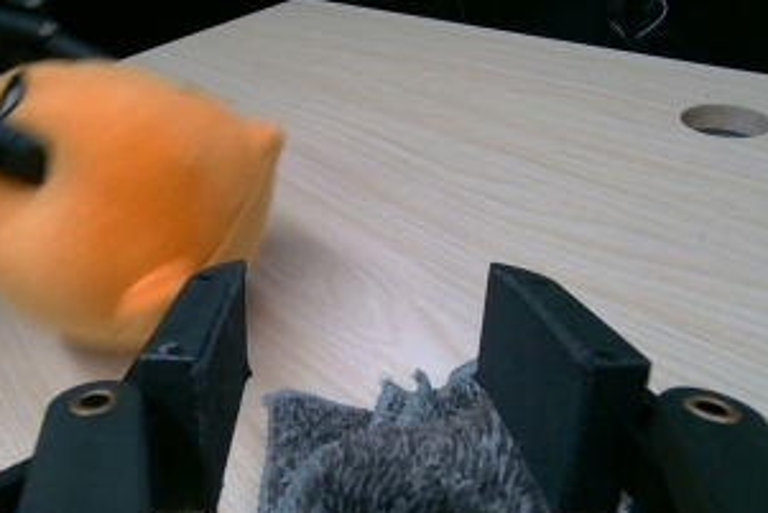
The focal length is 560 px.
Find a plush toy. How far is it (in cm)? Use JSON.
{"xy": [116, 197], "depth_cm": 19.9}
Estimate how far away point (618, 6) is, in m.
1.54
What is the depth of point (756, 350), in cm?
21.5
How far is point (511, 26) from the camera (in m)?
1.57
